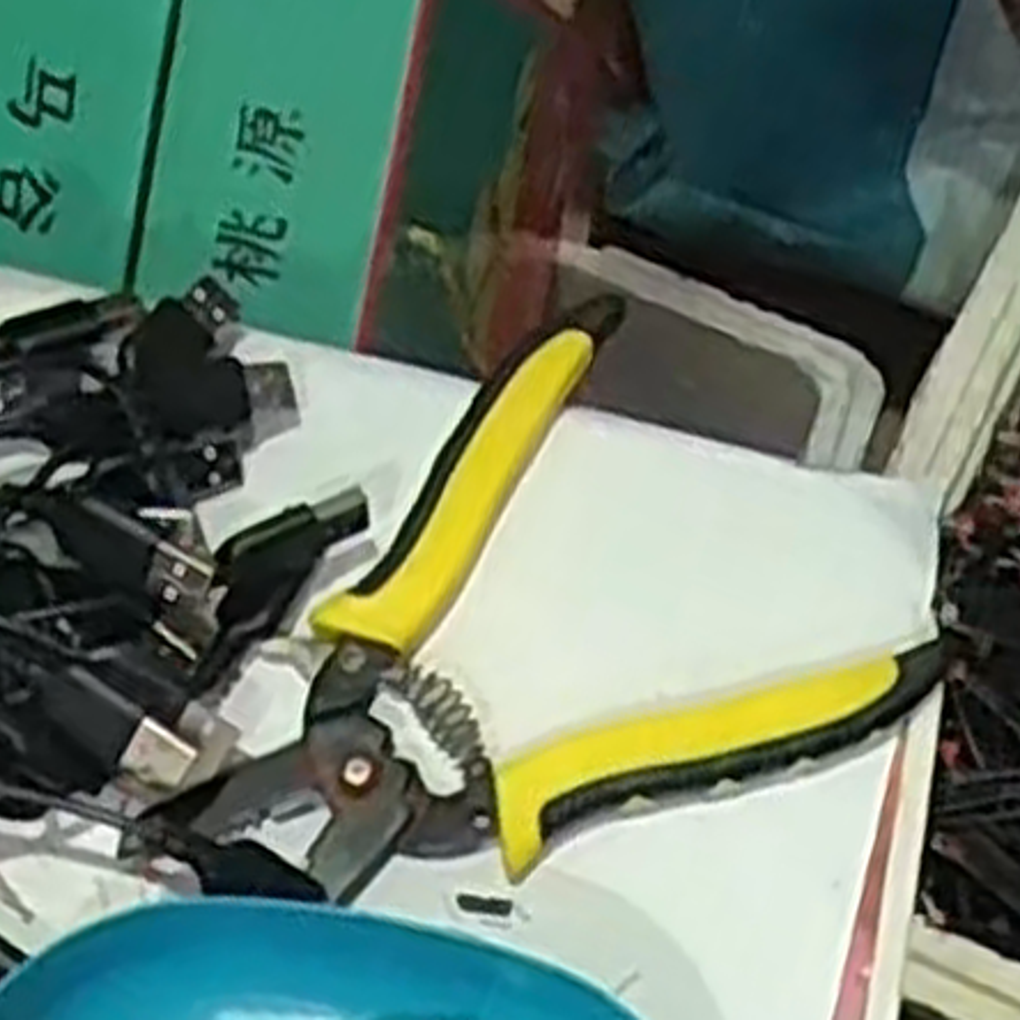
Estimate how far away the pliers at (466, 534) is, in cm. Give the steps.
Opposite edges: (606, 295), (153, 852)
Real span parallel to the image plane ≈ 15.0 cm
Span in pixels = √((606 − 153)² + (852 − 295)²) = 718 px
Focal length ≈ 1790 px
Distance from the camera = focal length × real span ÷ span in pixels = 1790 × 15.0 ÷ 718 = 37.4 cm
